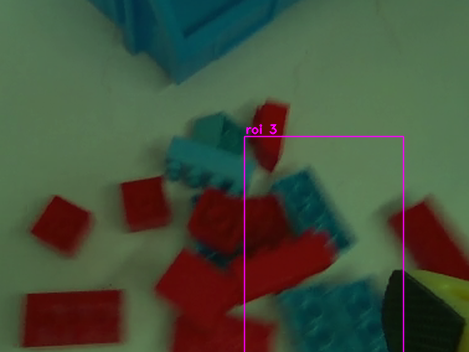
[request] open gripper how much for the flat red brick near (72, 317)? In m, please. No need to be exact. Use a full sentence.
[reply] A grasp on the flat red brick near (72, 317) requires a jaw opening of about 0.03 metres.
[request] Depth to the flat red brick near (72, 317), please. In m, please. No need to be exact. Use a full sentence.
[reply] The flat red brick near (72, 317) has a depth from the camera of 0.30 metres.
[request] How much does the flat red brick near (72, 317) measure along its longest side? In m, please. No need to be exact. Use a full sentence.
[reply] In real life, the flat red brick near (72, 317) is about 0.06 metres long.
